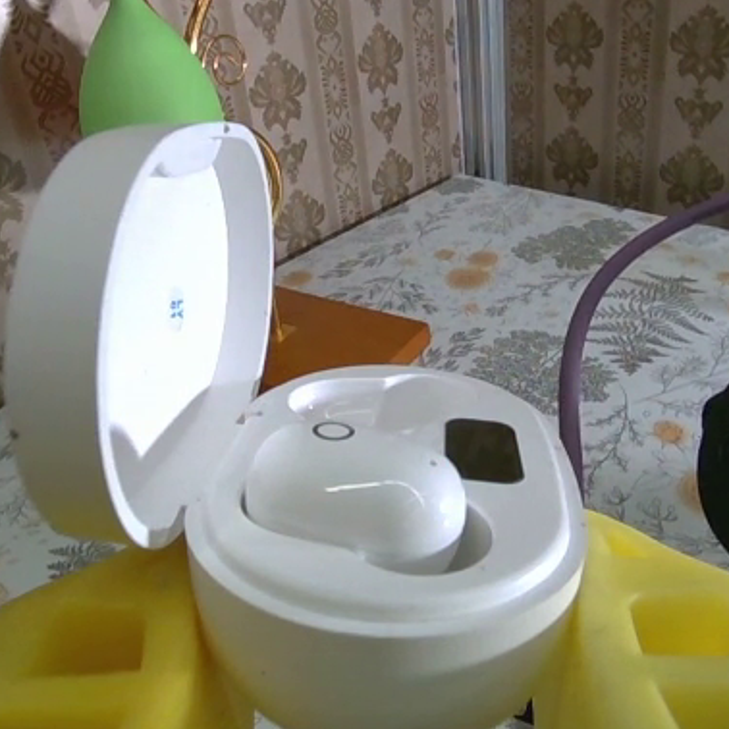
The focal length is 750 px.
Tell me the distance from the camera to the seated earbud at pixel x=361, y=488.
Roughly 6.6 cm.
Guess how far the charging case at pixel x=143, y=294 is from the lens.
Somewhere near 8.3 cm.
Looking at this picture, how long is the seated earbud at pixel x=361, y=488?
It's 2.1 cm long.
